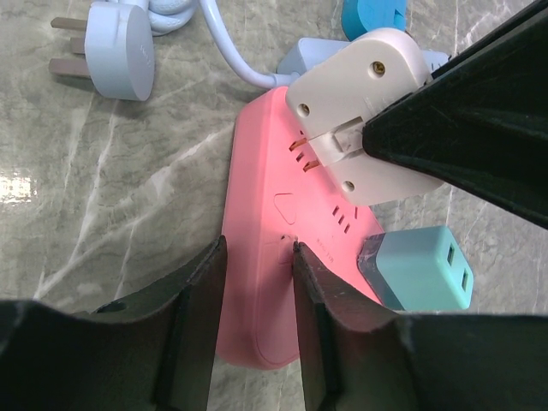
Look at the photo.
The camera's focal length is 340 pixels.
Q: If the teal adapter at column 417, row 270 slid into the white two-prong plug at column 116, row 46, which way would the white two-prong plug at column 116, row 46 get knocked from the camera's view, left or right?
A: left
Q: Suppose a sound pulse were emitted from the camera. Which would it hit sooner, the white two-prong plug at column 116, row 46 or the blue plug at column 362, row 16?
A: the white two-prong plug
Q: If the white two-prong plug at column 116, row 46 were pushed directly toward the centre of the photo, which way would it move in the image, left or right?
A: right
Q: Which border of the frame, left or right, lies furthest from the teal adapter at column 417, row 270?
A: left
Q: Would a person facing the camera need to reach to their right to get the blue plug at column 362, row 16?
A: no
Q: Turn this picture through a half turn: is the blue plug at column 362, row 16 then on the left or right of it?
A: left
